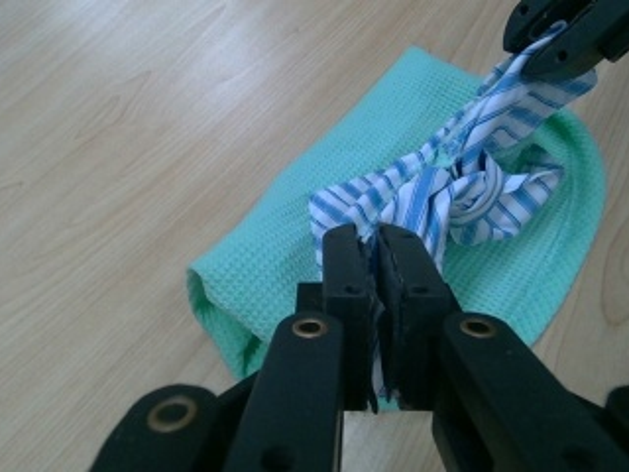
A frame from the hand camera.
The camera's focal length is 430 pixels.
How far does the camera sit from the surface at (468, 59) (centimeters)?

23.0 centimeters.

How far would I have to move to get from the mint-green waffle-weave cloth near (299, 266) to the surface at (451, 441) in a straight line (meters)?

0.103 meters.

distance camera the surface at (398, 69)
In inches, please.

9.0 inches.

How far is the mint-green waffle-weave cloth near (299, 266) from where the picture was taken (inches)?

6.5 inches.

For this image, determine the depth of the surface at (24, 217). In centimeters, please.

22.3 centimeters.

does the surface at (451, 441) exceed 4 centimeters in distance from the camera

Yep.

